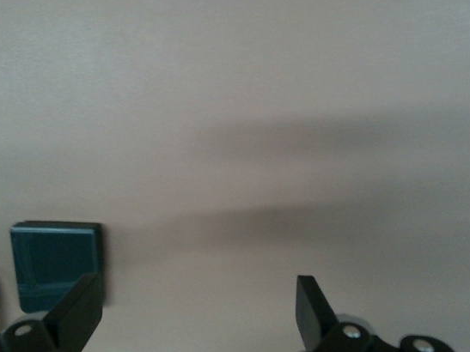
Input: Were the photo reflected across its horizontal midline, where would the phone end up, right or left?
1) right
2) left
Output: 2)
Input: Swinging the camera to the right, is the phone lost from view earlier or later than the middle of the current shot?
1) earlier
2) later
Output: 1)
